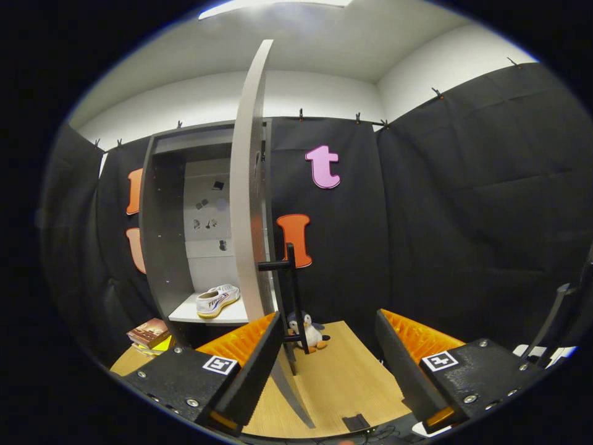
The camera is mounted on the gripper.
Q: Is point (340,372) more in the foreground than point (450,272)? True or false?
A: true
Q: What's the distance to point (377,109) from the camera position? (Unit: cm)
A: ~145.6 cm
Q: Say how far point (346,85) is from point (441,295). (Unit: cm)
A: ~202.5 cm
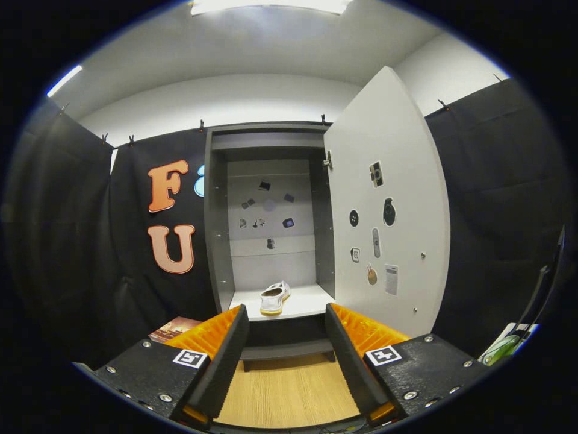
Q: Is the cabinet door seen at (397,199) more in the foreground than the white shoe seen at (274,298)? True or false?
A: true
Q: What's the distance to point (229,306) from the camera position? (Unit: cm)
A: ~57.9 cm
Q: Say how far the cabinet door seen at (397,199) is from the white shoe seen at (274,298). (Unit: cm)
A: ~45.4 cm
